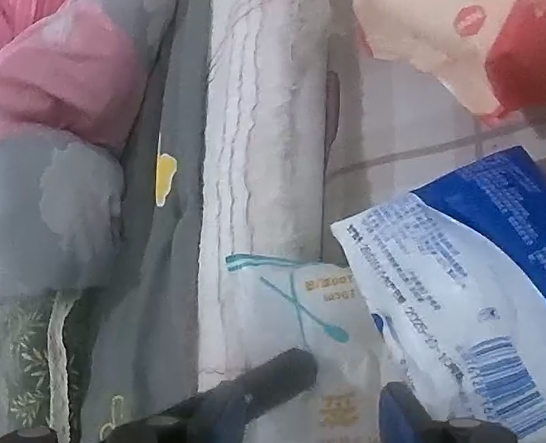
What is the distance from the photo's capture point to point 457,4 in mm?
229

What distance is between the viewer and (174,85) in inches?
19.82

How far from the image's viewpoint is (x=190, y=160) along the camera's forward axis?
0.45m

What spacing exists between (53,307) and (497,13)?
1.746 ft

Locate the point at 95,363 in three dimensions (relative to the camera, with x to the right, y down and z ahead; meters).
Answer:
(-0.182, 0.141, 0.566)

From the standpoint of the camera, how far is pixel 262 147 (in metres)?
0.33

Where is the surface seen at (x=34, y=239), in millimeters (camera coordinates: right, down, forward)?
(-218, 14, 508)

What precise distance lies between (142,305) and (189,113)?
156 millimetres

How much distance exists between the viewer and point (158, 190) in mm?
487

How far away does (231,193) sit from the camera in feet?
1.06

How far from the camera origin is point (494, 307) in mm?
162

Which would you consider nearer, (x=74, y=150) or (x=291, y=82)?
(x=291, y=82)

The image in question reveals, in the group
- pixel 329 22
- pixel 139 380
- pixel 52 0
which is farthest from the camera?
pixel 52 0

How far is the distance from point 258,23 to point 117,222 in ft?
0.91

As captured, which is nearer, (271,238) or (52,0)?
(271,238)

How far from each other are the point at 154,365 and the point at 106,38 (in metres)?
0.30

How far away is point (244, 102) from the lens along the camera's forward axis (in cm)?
34.3

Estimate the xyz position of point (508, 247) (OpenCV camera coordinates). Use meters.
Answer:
(0.073, 0.007, 0.172)

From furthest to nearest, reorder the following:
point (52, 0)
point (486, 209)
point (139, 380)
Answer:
1. point (52, 0)
2. point (139, 380)
3. point (486, 209)

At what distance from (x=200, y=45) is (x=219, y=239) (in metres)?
0.22

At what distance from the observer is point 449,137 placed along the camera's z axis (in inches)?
11.30

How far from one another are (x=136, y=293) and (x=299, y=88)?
25.9cm

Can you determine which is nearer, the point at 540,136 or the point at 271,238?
the point at 540,136
